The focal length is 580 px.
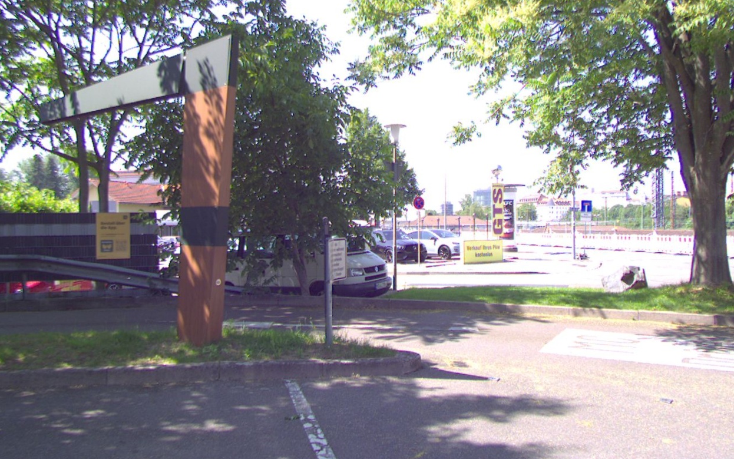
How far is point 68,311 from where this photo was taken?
365 inches

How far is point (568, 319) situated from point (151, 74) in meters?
6.82

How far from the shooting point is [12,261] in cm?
988

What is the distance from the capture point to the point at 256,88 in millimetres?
8547

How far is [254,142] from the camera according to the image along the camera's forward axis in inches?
450

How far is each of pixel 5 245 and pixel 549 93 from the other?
10727 mm

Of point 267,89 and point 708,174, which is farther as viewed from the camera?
point 708,174

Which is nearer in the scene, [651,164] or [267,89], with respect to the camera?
[267,89]

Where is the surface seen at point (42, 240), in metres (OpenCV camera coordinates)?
(-5.92, 0.20, 10.48)

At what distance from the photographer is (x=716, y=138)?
10106 millimetres

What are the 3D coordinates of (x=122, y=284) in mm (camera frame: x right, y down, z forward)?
(-4481, 969, 10563)

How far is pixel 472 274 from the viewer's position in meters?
23.7

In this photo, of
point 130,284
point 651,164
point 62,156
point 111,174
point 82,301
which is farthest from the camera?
point 111,174

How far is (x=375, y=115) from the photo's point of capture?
261ft

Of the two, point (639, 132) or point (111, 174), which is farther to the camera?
point (111, 174)

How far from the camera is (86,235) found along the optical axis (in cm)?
1074

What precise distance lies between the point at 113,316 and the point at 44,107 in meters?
3.19

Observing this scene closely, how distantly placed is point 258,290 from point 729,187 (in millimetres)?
8552

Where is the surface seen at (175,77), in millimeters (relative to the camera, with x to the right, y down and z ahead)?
(-2120, -1624, 6389)

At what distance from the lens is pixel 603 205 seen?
30.1 m

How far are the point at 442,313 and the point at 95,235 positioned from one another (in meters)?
6.49

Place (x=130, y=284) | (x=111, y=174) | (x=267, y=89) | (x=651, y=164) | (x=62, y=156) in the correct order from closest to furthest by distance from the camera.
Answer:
(x=267, y=89) → (x=130, y=284) → (x=62, y=156) → (x=651, y=164) → (x=111, y=174)

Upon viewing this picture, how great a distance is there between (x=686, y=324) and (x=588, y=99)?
4.82 m
